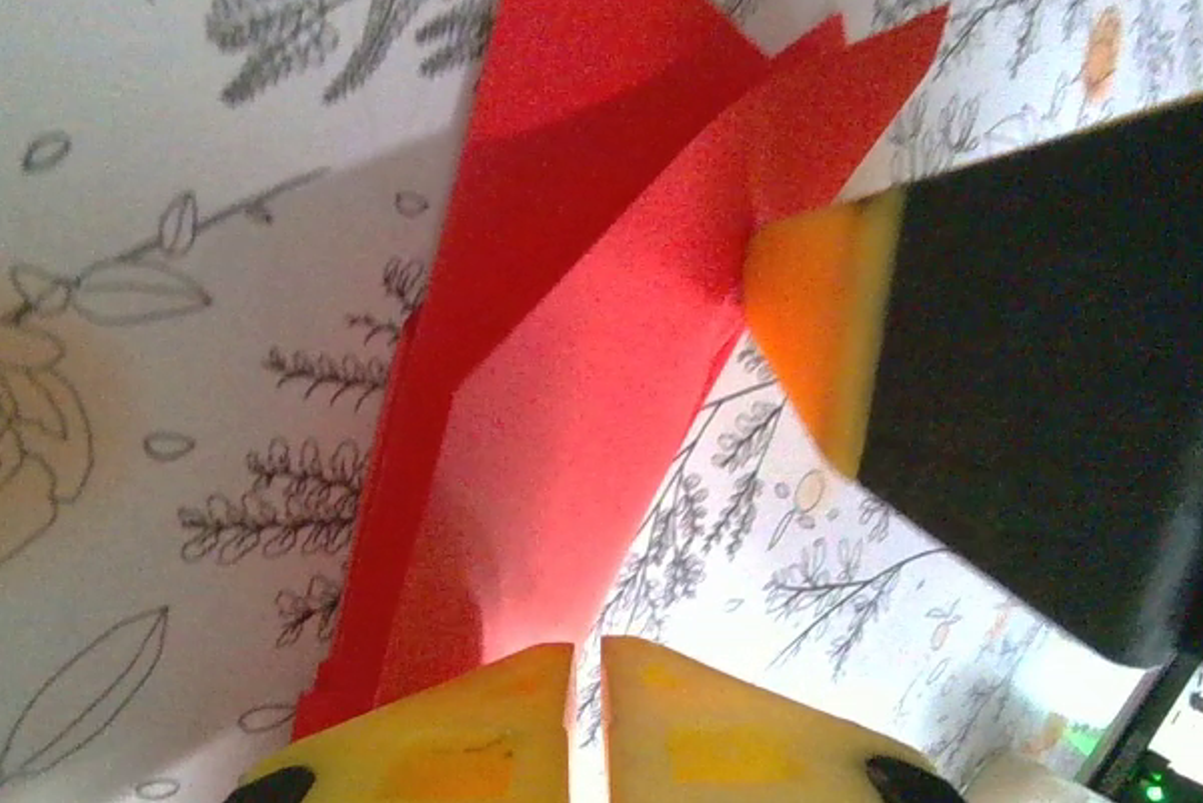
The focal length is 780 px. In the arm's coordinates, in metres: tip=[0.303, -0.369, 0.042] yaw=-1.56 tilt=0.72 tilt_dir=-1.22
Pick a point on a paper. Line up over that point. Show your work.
Paper: at (589, 313)
Where the gripper would land: (488, 607)
Offset right in the picture: about 0.015 m
Offset up in the picture: about 0.041 m
Picture right, in the arm's axes = (cos(yaw), sin(yaw)) = (cos(-1.56), sin(-1.56)) = (0.011, -1.000)
Picture up, in the arm's axes = (-sin(yaw), cos(yaw)) = (1.000, 0.011)
Move = offset right * picture right + offset up * picture up = 0.015 * (0.011, -1.000) + 0.041 * (1.000, 0.011) = (0.041, -0.015) m
Target = tip + move = (0.303, -0.369) + (0.041, -0.015) = (0.344, -0.384) m
Distance to move = sqrt(0.041^2 + (-0.015)^2) = 0.044 m
Already lined up (within 0.02 m)? 0.044 >= 0.02, so no
